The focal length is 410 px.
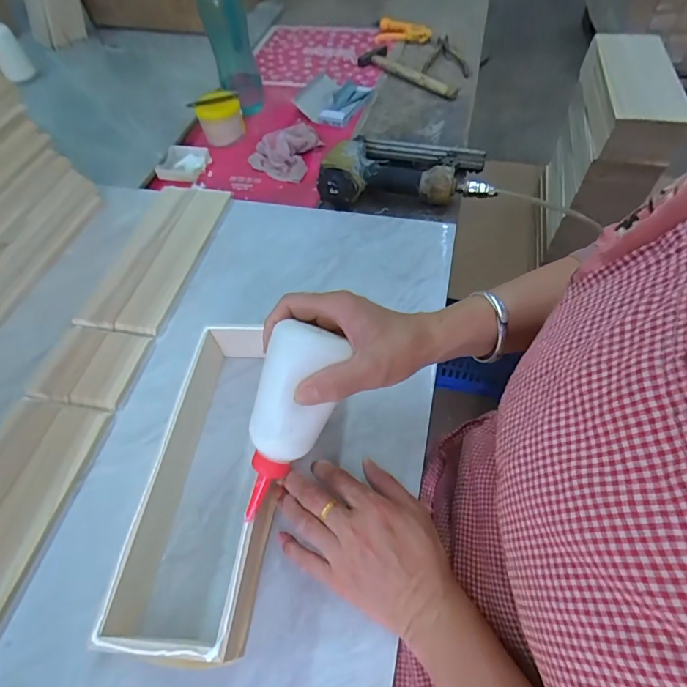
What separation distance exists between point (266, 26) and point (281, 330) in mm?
1114

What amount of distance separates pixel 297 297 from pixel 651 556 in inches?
9.91

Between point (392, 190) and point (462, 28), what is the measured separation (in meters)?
0.660

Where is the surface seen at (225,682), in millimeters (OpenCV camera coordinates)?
(-91, 260, 317)

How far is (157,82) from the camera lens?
0.836 metres

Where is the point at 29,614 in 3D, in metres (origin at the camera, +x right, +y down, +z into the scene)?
(-0.265, 0.229, 0.348)

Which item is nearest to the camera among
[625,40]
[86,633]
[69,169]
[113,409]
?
[86,633]

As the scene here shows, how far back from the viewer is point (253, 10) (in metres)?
1.086

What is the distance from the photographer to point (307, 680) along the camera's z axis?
31.6 centimetres

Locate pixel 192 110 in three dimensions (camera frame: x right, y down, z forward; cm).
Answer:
(-27.5, -42.3, 74.8)

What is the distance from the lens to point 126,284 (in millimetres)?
559

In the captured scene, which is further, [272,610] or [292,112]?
[292,112]

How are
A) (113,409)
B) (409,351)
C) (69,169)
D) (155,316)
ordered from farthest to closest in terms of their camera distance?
(69,169)
(155,316)
(113,409)
(409,351)

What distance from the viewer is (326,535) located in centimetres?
32.6

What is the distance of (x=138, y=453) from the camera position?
423 millimetres

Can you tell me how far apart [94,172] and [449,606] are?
0.901 metres

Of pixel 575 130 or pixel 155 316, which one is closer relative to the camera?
pixel 155 316

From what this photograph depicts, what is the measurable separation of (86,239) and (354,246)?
1.317 feet

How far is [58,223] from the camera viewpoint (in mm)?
591

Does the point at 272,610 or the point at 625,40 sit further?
the point at 625,40

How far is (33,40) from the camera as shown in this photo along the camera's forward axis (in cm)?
100.2

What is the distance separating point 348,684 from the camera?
12.32 inches

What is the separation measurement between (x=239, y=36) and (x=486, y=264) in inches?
27.25
